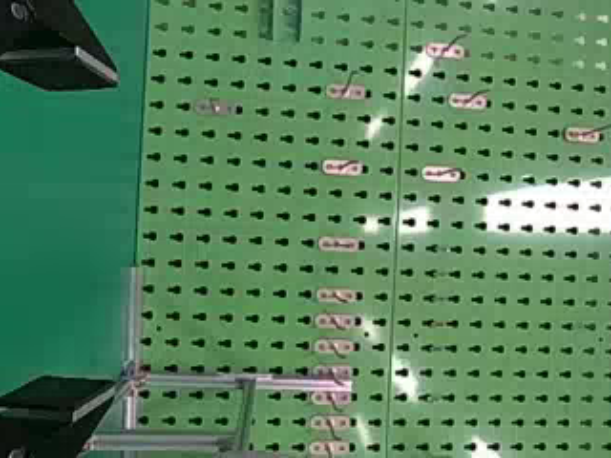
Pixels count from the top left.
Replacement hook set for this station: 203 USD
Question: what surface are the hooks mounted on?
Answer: Green slotted pegboard

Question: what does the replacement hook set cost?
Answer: The replacement hook set costs 203 USD.

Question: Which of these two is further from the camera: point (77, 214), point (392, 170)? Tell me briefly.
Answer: point (392, 170)

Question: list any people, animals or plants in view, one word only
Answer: None

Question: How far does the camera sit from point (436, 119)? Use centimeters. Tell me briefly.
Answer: Around 82.8 cm.

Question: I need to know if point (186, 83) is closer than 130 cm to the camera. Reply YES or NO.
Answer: YES.

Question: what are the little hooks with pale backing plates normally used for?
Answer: They're used to hang up tools or parts.

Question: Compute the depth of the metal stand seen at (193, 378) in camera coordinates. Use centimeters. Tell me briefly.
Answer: 76.9 cm from the camera.

